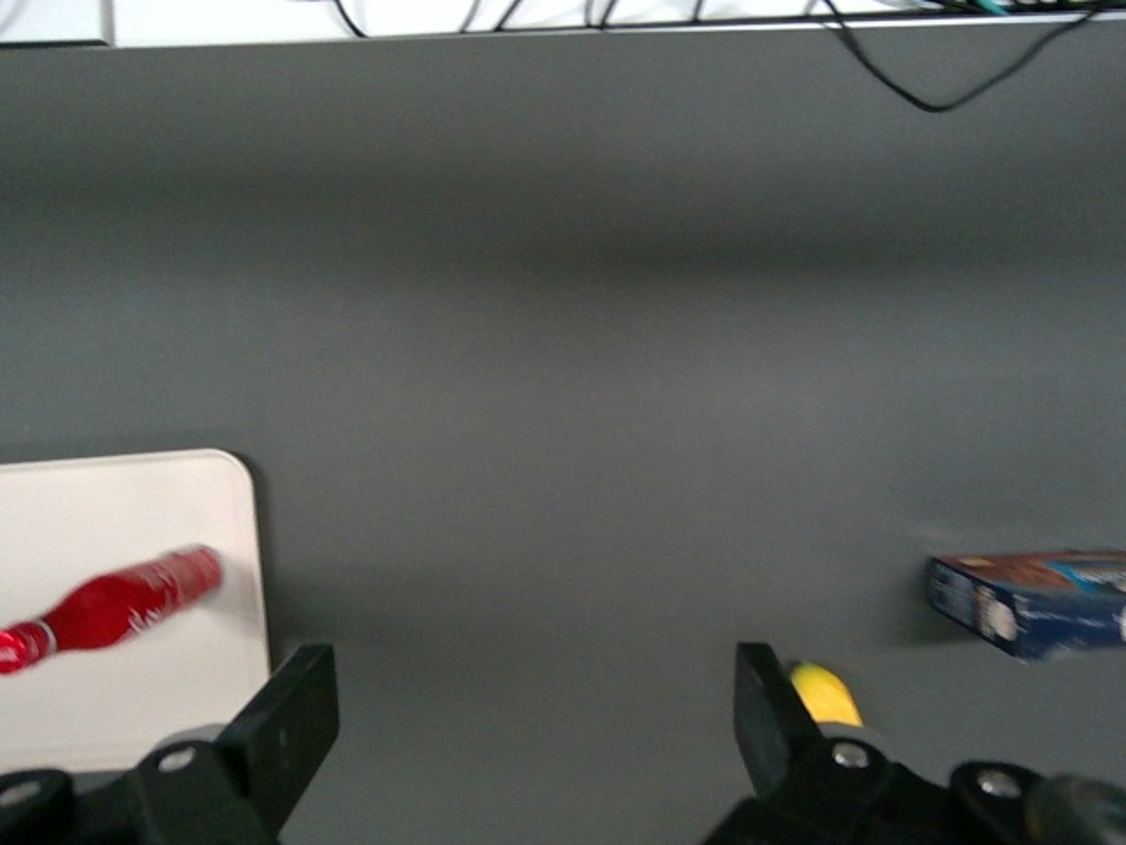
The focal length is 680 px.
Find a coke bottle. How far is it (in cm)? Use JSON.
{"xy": [124, 602], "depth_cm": 43.0}
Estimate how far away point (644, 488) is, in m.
0.572
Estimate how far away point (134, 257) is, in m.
0.572
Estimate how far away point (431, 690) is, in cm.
57.9
